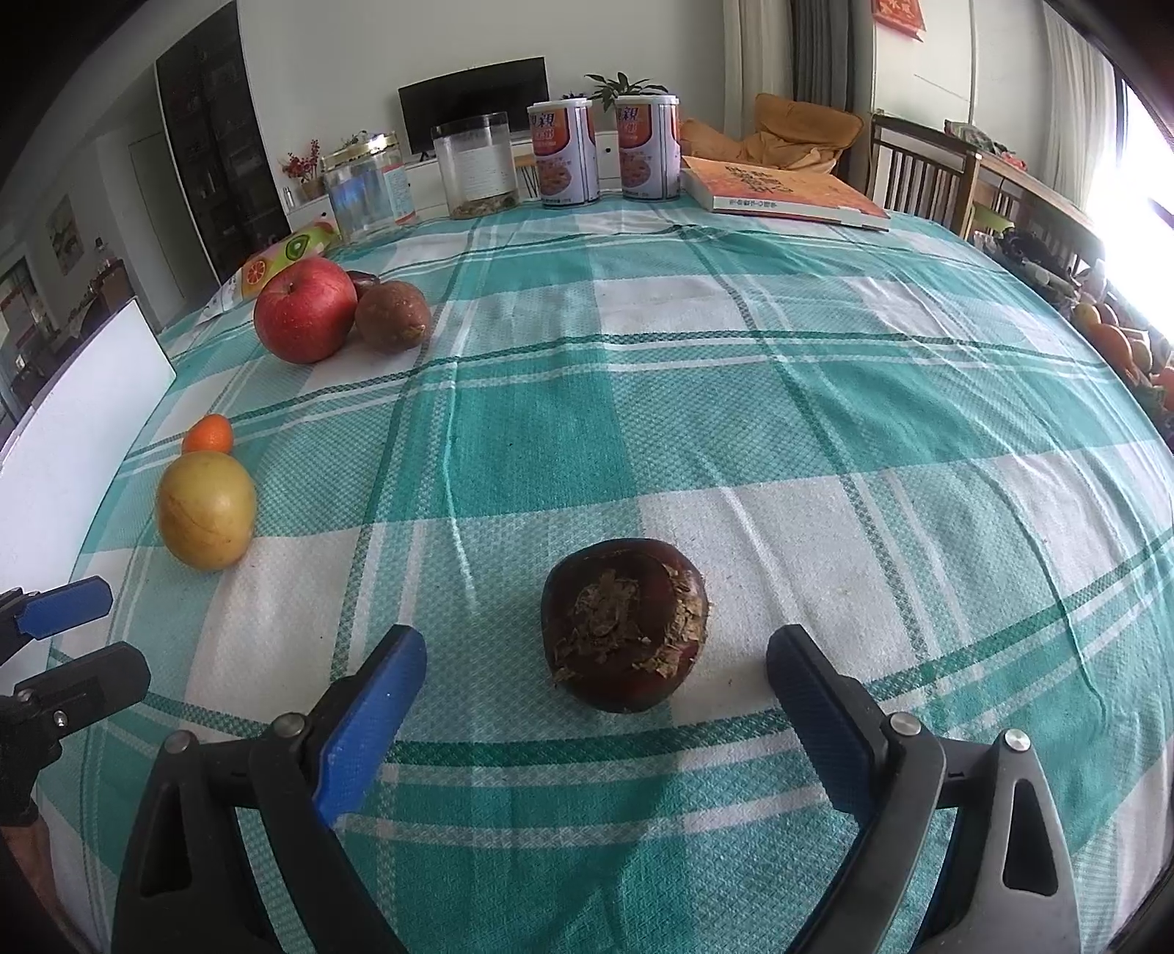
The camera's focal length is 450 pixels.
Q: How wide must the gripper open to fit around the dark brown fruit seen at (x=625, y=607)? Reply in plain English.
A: The span of the dark brown fruit seen at (x=625, y=607) from edge to edge is 38 mm.
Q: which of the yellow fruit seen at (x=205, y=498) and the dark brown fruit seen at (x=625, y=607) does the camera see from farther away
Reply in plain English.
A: When the yellow fruit seen at (x=205, y=498) and the dark brown fruit seen at (x=625, y=607) are compared by camera distance, the farther is the yellow fruit.
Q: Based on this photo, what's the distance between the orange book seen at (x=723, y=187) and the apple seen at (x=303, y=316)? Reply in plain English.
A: The real-world distance between the orange book seen at (x=723, y=187) and the apple seen at (x=303, y=316) is approximately 376 mm.
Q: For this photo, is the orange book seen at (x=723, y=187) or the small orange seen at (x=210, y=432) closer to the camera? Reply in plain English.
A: Comparing how far the orange book seen at (x=723, y=187) and the small orange seen at (x=210, y=432) are from the camera, the nearer is the small orange.
